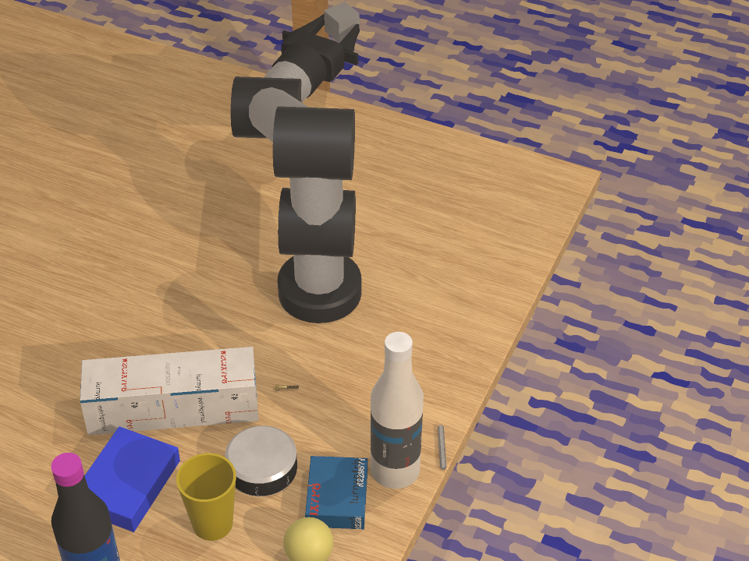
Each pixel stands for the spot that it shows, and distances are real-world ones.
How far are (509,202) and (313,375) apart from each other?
42.6 cm

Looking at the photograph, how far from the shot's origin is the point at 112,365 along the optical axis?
5.520 feet

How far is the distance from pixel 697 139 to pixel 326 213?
5.787 feet

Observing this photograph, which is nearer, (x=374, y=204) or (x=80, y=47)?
(x=374, y=204)

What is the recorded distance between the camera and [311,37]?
2025 millimetres

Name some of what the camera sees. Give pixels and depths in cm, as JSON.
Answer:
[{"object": "bottle", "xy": [396, 417], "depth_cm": 154.3}, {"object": "box", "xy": [168, 390], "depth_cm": 165.6}]

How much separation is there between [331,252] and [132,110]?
21.76 inches

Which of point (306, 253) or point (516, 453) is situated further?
point (516, 453)

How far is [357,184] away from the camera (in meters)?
2.018

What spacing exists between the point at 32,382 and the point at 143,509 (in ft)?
0.863

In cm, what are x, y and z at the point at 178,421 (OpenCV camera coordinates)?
(-24.2, 17.4, 169.5)

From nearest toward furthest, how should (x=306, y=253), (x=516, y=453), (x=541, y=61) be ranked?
(x=306, y=253) → (x=516, y=453) → (x=541, y=61)

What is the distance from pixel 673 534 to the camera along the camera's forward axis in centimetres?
248.8

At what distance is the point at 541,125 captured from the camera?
3288 millimetres

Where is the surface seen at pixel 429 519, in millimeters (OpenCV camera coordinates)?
(100, 436, 2507)

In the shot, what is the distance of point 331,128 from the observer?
5.346 ft

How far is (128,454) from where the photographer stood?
164.0 centimetres

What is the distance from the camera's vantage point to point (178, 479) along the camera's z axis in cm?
153.8
